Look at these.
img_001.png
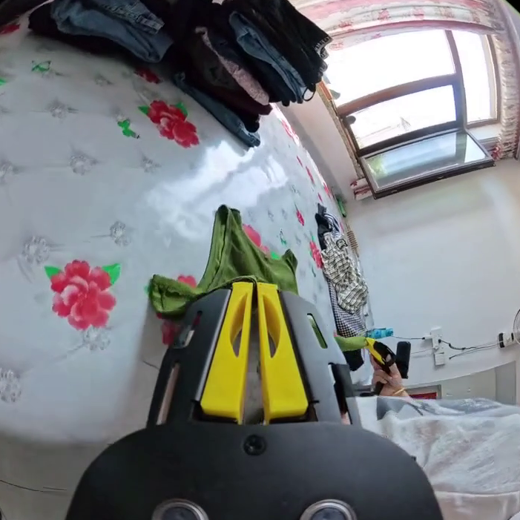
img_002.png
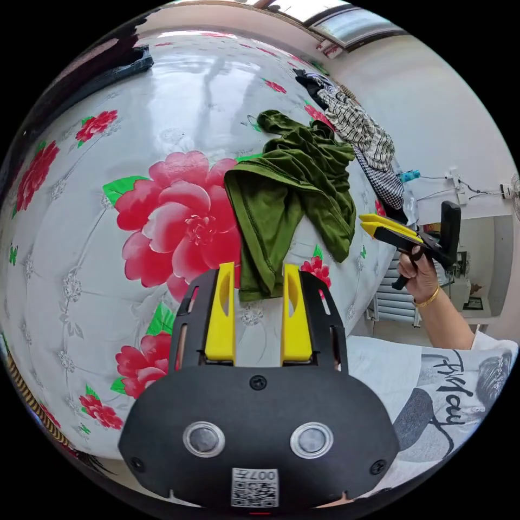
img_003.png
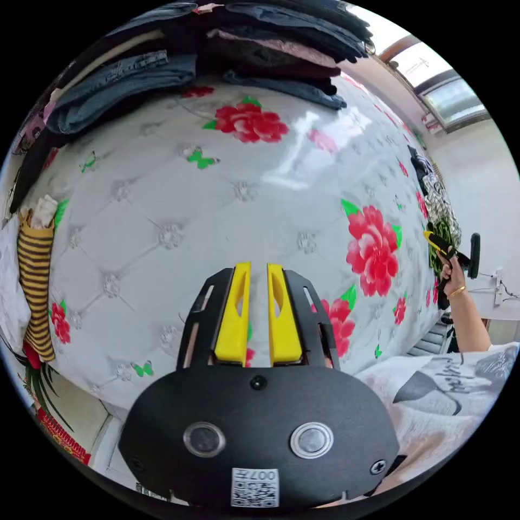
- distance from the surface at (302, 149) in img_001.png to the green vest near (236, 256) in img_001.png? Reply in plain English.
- Measured in 3D, the distance from the surface at (302, 149) in img_001.png to the green vest near (236, 256) in img_001.png is 1626 mm.
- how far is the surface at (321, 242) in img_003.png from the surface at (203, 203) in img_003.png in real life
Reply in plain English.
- The Euclidean distance from the surface at (203, 203) in img_003.png to the surface at (321, 242) in img_003.png measures 198 mm.
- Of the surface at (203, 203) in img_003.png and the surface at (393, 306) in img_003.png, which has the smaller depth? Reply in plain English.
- Measured from the camera, the closer of the surface at (203, 203) in img_003.png and the surface at (393, 306) in img_003.png is the surface at (203, 203) in img_003.png.
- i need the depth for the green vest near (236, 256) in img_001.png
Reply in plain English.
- The scene depth at the green vest near (236, 256) in img_001.png is 444 mm.
